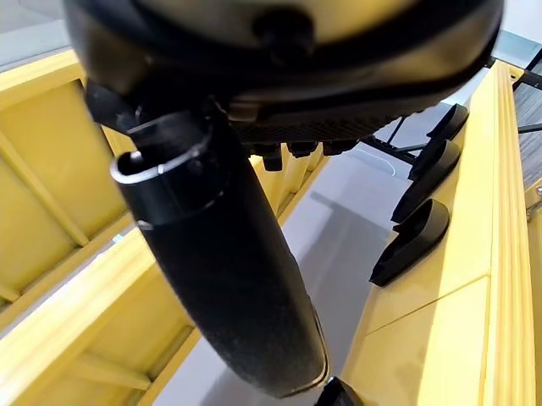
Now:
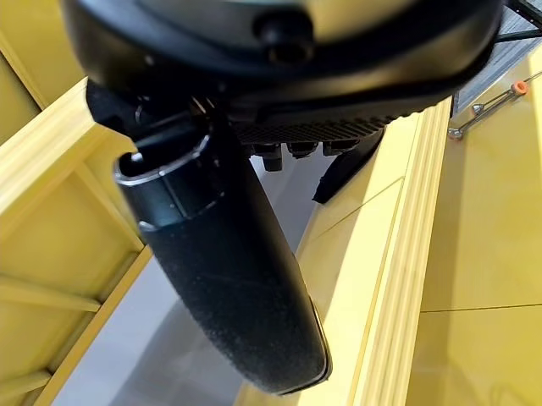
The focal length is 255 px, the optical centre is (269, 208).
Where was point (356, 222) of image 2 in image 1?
[434, 318]
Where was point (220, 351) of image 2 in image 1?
on the gripper
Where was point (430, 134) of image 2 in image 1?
[509, 227]
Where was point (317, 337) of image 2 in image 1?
on the gripper
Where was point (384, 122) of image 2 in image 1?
on the gripper
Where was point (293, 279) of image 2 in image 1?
on the gripper
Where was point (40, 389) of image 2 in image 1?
out of view
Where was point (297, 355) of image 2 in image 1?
on the gripper
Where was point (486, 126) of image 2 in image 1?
out of view
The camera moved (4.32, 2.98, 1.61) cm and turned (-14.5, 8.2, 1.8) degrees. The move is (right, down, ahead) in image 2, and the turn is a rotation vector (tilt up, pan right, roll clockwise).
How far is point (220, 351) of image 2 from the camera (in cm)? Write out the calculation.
Match in image 1: it moves with the camera, so can't triangulate
Depth ≈ 7.4 cm
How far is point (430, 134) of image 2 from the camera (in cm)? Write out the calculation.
Match in image 1: (509, 227)
Lens distortion: small
With the camera's turn undone = (509, 227) rotated by (14.5, -8.2, -1.8) degrees = (450, 157)
Shift in y = 157 - 134 = 23 px
Pixels from centre = 157 - 208 = -51 px
Depth = (focal length × move down - pixels from centre × move ahead) / shift = (255 × 2.98 - (-51) × 1.61) / 23 = (759.9 - (-82.11)) / 23 = 842.01 / 23 = 36.6 cm
